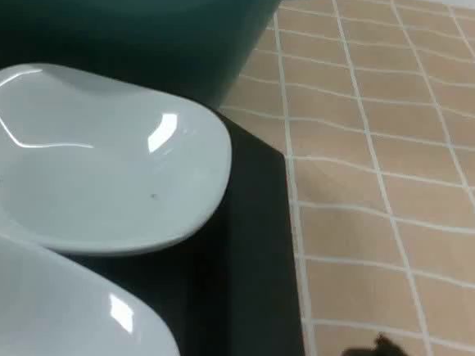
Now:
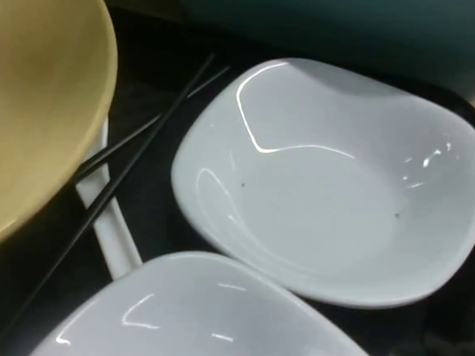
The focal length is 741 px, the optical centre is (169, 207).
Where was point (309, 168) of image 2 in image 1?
[64, 161]
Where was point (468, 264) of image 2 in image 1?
[215, 220]
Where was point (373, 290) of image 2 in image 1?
[130, 236]
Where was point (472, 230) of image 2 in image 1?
[219, 183]
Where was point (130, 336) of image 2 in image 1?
out of view
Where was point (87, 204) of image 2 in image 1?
out of view
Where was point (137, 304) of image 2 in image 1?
out of view
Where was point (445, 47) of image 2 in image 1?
[179, 49]
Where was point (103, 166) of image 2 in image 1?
out of view
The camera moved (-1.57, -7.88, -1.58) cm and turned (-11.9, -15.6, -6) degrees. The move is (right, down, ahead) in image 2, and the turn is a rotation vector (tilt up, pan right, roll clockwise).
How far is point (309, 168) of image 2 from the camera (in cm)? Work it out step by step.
Match in image 1: (64, 161)
Lens distortion: small
Corrected for the turn = (64, 161) rotated by (11.9, 15.6, 6) degrees = (281, 1)
Disparity in y = 1 - 168 = -167 px
Pixels from centre = 1 - 207 = -206 px
Depth = (focal length * move down - pixels from centre * move ahead) / disparity = (741 * (-7.88) - (-206) * (-1.58)) / (-167) = (-5839.08 - 325.48) / (-167) = -6164.56 / (-167) = 36.9 cm
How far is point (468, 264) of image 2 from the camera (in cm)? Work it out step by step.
Match in image 1: (215, 220)
Lens distortion: small
Corrected for the turn = (215, 220) rotated by (11.9, 15.6, 6) degrees = (436, 76)
Disparity in y = 76 - 264 = -188 px
Pixels from centre = 76 - 207 = -131 px
Depth = (focal length * move down - pixels from centre * move ahead) / disparity = (741 * (-7.88) - (-131) * (-1.58)) / (-188) = (-5839.08 - 206.98) / (-188) = -6046.06 / (-188) = 32.2 cm
